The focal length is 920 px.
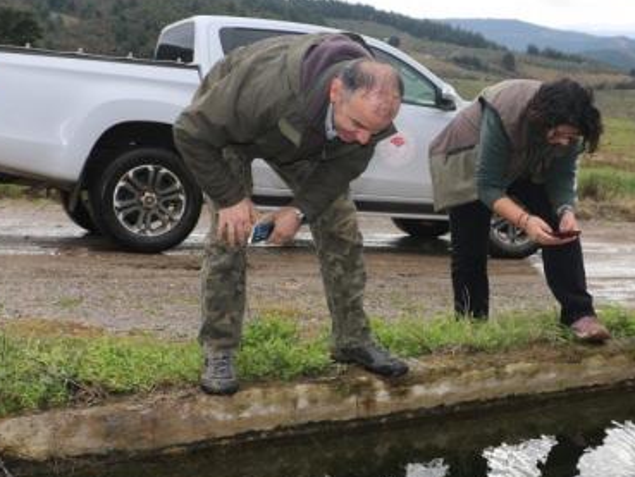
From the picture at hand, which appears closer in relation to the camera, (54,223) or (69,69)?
(69,69)

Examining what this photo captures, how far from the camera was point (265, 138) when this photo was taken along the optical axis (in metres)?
3.54

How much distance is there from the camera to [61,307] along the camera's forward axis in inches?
219

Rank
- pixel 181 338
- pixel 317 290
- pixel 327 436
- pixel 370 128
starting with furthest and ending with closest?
pixel 317 290
pixel 181 338
pixel 327 436
pixel 370 128

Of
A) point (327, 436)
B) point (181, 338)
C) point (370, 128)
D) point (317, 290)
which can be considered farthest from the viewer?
point (317, 290)

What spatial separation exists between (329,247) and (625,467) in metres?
1.61

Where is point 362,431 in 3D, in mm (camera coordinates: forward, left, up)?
(4091, -200, -849)

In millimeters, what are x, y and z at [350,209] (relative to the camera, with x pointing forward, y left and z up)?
(4045, -145, 128)

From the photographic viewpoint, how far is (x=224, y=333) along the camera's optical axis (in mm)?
3863

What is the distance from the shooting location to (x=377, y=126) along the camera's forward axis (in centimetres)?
328

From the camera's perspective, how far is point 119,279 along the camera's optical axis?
657 cm

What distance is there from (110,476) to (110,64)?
456 cm

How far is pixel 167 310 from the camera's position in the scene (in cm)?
561

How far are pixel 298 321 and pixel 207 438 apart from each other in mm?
1654

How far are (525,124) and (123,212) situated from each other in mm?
4178

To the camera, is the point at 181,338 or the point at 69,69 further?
the point at 69,69

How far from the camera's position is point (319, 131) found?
11.3ft

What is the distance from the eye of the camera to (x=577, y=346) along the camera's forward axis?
15.2 ft

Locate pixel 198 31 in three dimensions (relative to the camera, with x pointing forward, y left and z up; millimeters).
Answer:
(7985, 1008, 1768)

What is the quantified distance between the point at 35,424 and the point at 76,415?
0.15 metres

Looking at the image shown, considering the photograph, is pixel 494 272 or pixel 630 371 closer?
pixel 630 371

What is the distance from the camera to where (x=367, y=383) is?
13.5 ft

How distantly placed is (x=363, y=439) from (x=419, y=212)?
4.63 metres
